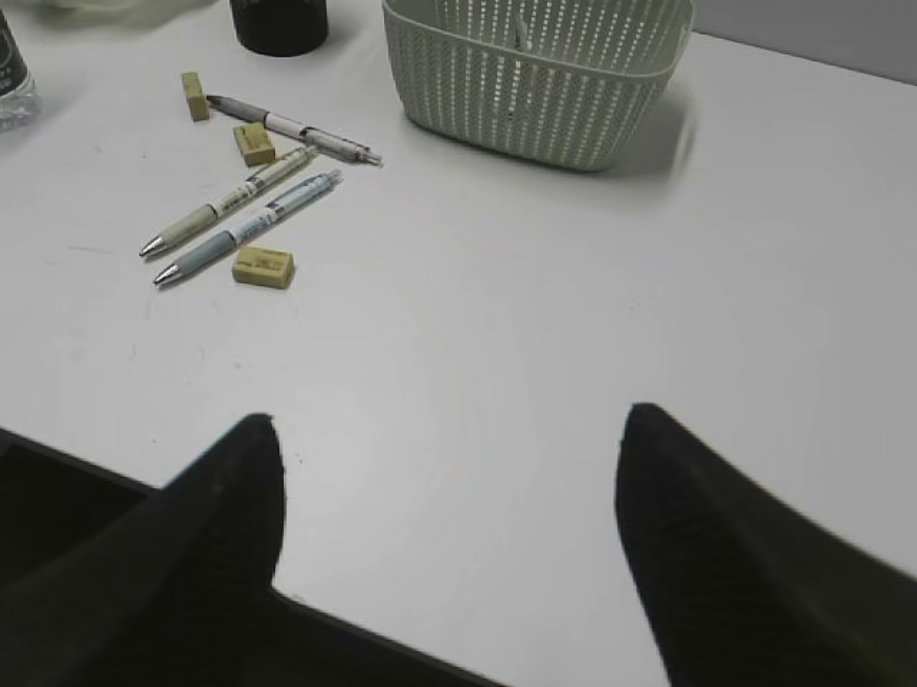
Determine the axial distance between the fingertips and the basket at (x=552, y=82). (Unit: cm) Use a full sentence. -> Counting only the direction the gripper points, the basket at (x=552, y=82) is ahead of the jaw tips by 37.5 centimeters.
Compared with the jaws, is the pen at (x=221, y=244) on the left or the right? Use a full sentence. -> From the hand's current position, the pen at (x=221, y=244) is to the left.
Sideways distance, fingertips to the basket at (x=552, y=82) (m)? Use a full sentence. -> I need to move sideways to line up with the basket at (x=552, y=82), and the move is 0.070 meters right.
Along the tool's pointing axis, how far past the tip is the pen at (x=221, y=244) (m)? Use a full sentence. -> Along where the gripper points, the separation between its tips and the pen at (x=221, y=244) is 0.323 meters.
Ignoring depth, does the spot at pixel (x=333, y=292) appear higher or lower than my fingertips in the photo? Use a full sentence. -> The spot at pixel (x=333, y=292) is higher in the photo.
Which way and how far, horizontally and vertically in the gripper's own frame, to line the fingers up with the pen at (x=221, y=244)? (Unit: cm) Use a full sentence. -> The in-plane displacement from the gripper axis to the pen at (x=221, y=244) amounts to 13.9 centimeters left and 6.8 centimeters down.
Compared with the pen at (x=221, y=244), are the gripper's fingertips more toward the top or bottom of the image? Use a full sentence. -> The gripper's fingertips are nearer the bottom of the image than the pen at (x=221, y=244).
